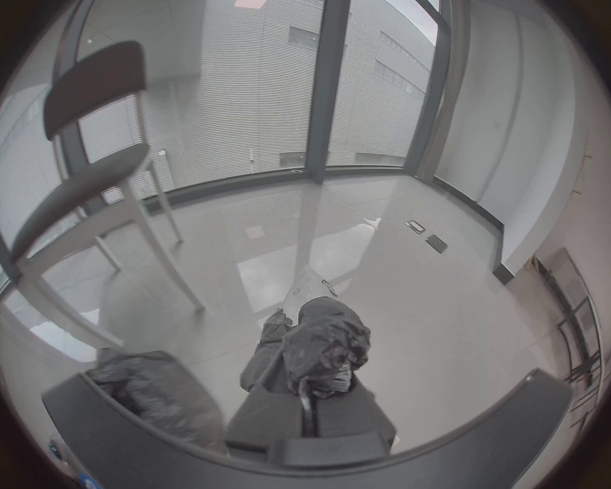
What depth does the camera see the point at (255, 323) at? (in millimetres) Digits only. -> 449
how far the point at (421, 128) from the point at (255, 323)
(in millimetres) Digits only. -> 2414
Depth-wise, the point at (365, 99) or the point at (421, 128): which comes first? -> point at (365, 99)
I'd like to know the distance between the point at (424, 149) and the point at (447, 330). (in millimetres) Digits only. -> 2035
